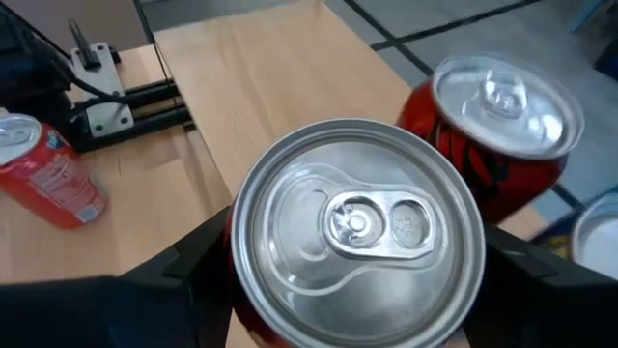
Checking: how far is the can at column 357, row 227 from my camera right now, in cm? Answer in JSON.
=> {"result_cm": 7.7}
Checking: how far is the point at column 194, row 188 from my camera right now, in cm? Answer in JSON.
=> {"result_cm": 39.0}
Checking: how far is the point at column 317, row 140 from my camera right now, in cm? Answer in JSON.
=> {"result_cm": 8.6}
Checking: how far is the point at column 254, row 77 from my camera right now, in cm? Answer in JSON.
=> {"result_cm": 29.4}
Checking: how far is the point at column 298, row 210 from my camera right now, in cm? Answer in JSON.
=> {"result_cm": 7.9}
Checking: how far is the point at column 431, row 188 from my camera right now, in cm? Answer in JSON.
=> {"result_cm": 8.3}
